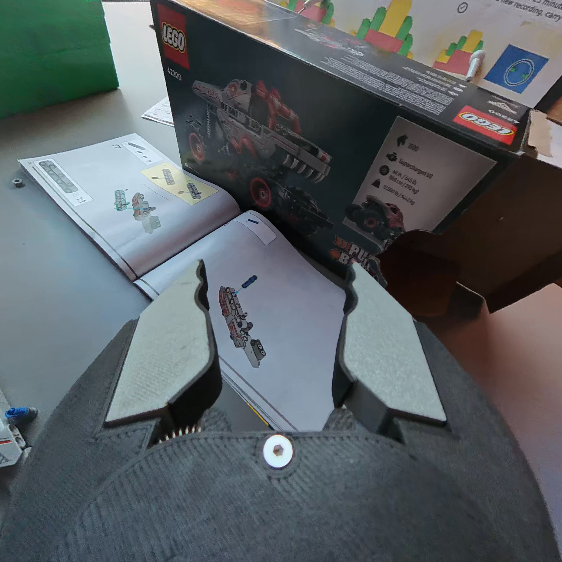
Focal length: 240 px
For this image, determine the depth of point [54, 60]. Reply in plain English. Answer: Roughly 29.4cm.
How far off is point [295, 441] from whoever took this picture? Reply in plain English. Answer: 5.1cm.
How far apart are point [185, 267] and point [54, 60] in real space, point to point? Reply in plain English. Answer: About 33.3cm apart.
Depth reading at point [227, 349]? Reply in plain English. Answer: I'd say 18.4cm.
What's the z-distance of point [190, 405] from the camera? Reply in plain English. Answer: About 6.5cm.
